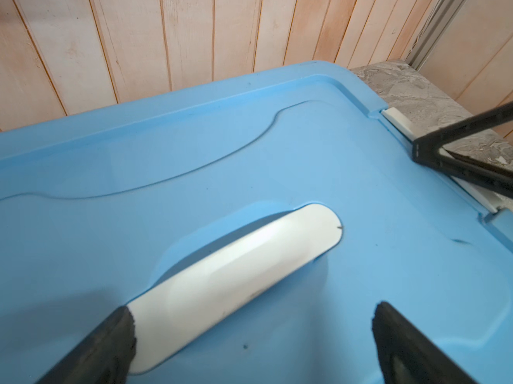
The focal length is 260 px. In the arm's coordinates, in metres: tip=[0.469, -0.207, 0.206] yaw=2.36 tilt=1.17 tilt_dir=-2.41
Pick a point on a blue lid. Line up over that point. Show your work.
Blue lid: pixel (41, 219)
Where the gripper would land: (245, 330)
Offset right in the image ≈ -0.095 m
Offset up in the image ≈ 0.040 m
Image right, in the arm's axes = (cos(yaw), sin(yaw)) = (cos(2.36), sin(2.36)) = (-0.710, 0.704)
Image up, in the arm's axes = (-sin(yaw), cos(yaw)) = (-0.704, -0.710)
Move = offset right × image right + offset up × image up = -0.095 × (-0.710, 0.704) + 0.040 × (-0.704, -0.710) = (0.039, -0.095) m
Goal = tip + move = (0.469, -0.207) + (0.039, -0.095) = (0.508, -0.302) m
Distance to move = √(0.039² + (-0.095)²) = 0.103 m
Lined up before the move (within 0.02 m)? 0.103 ≥ 0.02, so no
